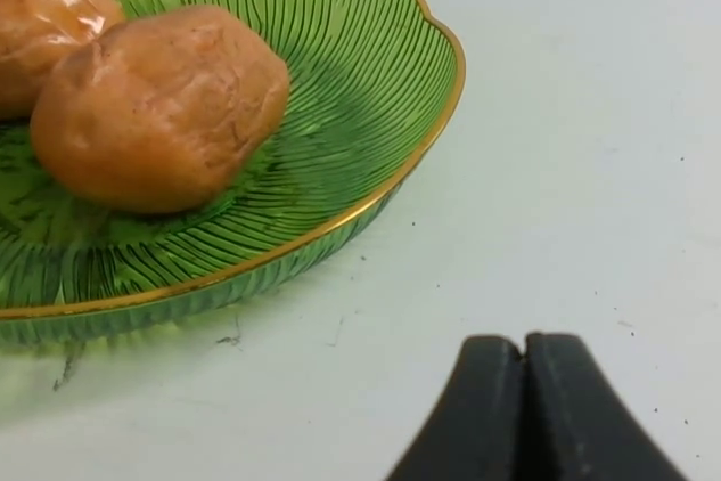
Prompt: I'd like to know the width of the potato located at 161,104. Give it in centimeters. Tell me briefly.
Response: Looks like 8.1 centimeters.

